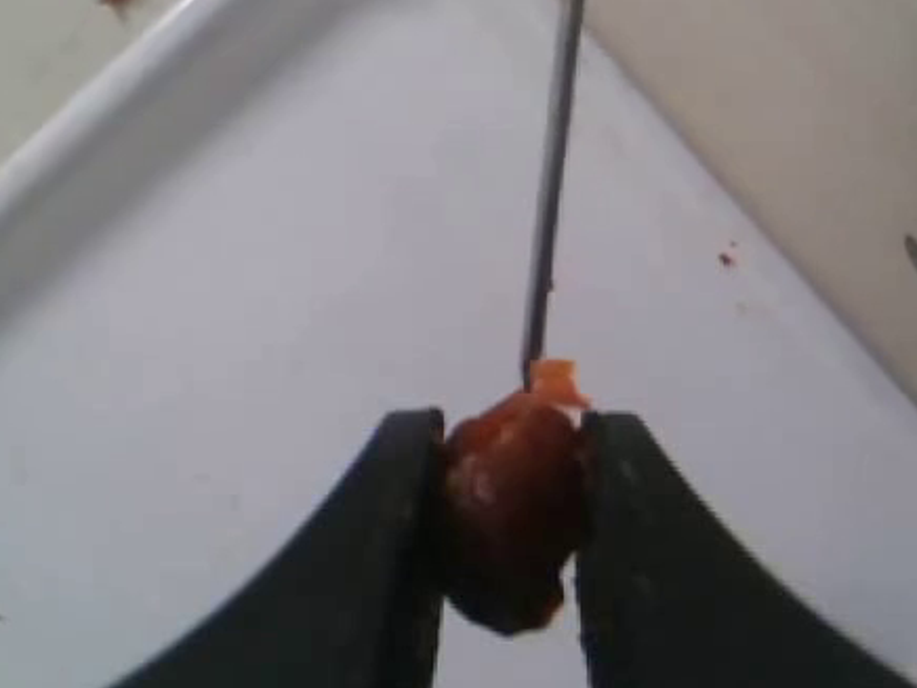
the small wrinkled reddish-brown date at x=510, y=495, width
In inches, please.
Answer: 0.6 in
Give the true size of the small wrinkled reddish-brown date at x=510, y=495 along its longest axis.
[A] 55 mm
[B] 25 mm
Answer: [B] 25 mm
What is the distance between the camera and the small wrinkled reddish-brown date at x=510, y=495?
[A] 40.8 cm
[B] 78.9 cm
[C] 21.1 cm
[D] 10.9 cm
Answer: [D] 10.9 cm
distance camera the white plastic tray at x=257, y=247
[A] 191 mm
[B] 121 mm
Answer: [A] 191 mm
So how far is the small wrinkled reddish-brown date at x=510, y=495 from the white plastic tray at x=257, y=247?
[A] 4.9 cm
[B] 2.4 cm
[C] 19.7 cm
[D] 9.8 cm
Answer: [D] 9.8 cm
